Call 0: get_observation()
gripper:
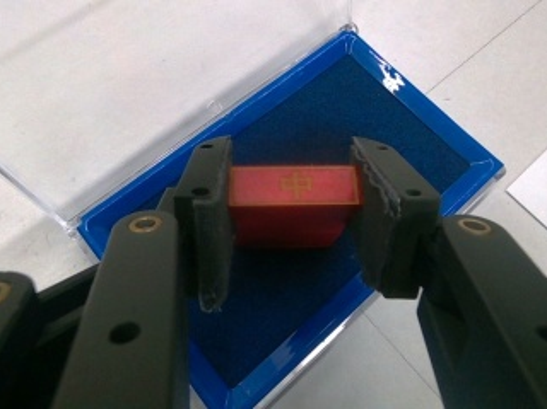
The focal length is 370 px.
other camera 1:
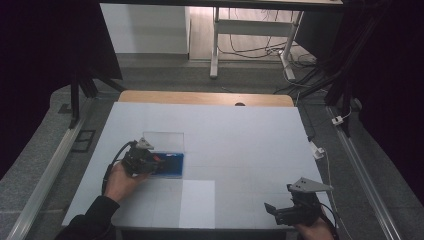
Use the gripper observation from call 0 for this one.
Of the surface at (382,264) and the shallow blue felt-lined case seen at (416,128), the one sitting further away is the shallow blue felt-lined case seen at (416,128).
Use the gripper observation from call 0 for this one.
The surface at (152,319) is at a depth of 5.3 cm.
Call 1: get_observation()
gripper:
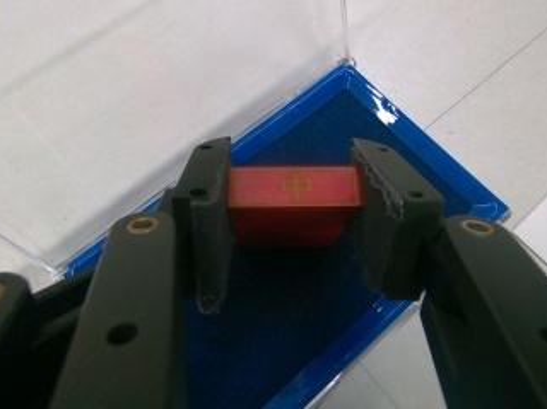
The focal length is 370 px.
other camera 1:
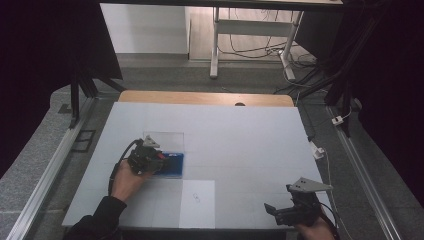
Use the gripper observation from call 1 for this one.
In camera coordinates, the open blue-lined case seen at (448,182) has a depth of 13.6 cm.
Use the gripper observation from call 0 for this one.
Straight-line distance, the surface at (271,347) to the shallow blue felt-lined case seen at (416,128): 9.7 cm.
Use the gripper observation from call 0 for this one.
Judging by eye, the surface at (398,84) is 14.9 cm from the camera.
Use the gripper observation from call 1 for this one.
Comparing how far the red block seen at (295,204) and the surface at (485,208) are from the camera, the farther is the surface at (485,208).
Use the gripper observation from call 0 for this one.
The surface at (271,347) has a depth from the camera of 11.6 cm.
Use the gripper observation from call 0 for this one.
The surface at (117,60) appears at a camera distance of 16.5 cm.
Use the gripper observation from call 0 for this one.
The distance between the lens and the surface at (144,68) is 16.4 cm.
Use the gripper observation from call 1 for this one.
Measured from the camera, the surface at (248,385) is 11.3 cm away.
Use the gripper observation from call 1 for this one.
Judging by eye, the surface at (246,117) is 16.1 cm from the camera.
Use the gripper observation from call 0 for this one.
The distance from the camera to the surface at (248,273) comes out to 12.4 cm.
